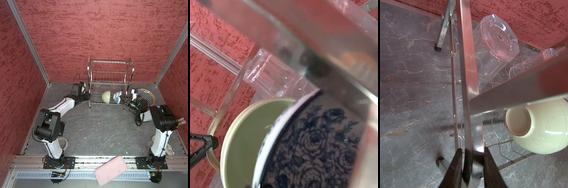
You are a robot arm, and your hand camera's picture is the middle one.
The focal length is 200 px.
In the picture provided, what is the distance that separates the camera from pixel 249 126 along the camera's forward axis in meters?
0.185

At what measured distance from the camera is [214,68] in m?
0.825

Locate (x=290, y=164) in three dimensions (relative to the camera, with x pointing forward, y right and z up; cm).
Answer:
(10.7, 0.2, -3.4)

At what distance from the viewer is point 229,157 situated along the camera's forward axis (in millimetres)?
170

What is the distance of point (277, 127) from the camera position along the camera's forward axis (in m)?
0.098

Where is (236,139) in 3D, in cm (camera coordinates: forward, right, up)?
(17.6, -4.3, -3.7)

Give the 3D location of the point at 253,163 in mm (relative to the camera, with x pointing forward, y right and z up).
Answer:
(187, -30, -59)

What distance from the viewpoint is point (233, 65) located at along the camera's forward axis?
843 millimetres

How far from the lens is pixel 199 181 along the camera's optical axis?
0.746 meters

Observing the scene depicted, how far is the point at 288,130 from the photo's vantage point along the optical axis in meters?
0.105

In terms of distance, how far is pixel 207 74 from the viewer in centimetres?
80.7

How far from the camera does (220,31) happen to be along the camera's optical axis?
667mm
